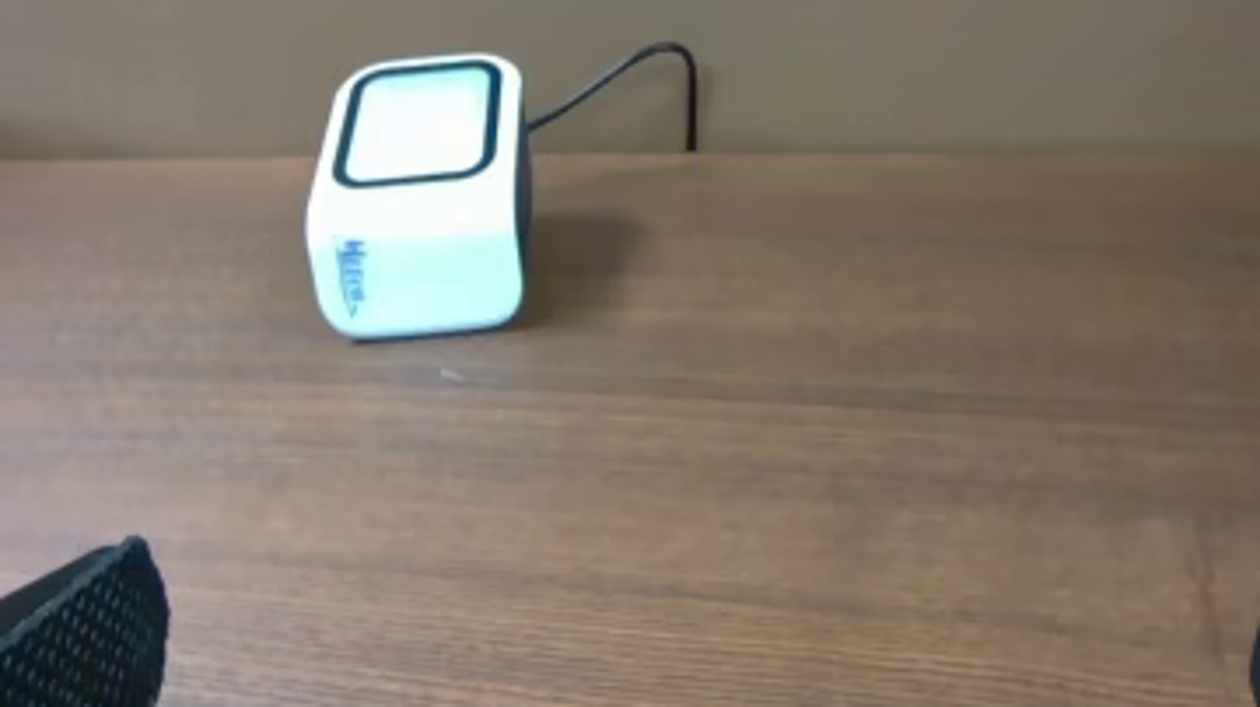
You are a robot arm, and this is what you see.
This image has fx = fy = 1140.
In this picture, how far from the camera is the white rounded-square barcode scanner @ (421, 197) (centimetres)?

48.1 cm

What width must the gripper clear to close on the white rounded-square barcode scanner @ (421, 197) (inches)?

3.6 in

